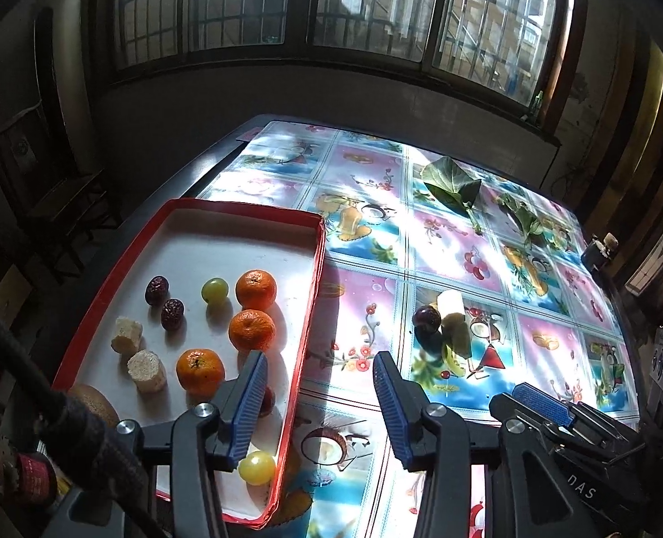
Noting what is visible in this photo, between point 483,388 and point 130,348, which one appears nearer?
point 130,348

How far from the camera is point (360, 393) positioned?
0.206m

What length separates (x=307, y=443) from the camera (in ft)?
0.565

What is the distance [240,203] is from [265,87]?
3.746 feet

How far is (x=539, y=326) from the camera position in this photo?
0.895 feet

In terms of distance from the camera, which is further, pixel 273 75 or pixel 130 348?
pixel 273 75

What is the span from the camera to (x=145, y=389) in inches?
6.40

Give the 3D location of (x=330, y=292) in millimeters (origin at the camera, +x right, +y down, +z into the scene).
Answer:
(-1, 23, 271)

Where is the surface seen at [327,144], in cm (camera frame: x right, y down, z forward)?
(-0.5, -23.7, 49.1)

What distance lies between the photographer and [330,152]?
0.474 m

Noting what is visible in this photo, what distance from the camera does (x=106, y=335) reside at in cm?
19.3

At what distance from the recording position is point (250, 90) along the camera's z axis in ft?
3.624

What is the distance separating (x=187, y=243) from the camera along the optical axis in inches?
11.29

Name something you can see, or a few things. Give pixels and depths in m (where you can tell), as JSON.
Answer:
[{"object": "red-rimmed white tray", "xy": [174, 215], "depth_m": 0.303}, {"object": "pale sugarcane chunk", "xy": [451, 303], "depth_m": 0.247}, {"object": "dark plum", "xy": [427, 317], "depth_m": 0.238}, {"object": "dark chair", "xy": [67, 197]}]

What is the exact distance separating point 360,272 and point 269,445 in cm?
19.2

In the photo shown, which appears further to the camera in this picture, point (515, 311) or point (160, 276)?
point (515, 311)

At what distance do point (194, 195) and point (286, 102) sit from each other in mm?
1045

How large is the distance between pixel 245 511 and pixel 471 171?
62.3 cm
